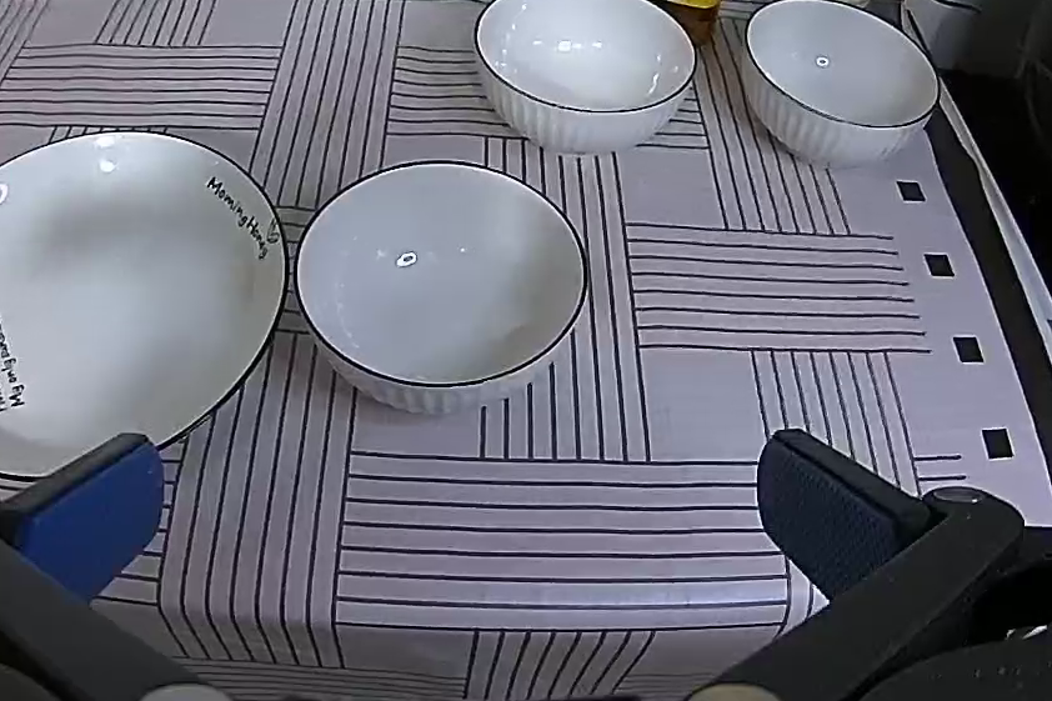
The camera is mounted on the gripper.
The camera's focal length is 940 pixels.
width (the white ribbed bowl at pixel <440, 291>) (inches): 4.6
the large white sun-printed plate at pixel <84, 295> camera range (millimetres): 424
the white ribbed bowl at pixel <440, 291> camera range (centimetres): 42.0
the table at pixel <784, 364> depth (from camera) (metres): 0.422
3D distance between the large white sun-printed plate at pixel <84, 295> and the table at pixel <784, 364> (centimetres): 33.6
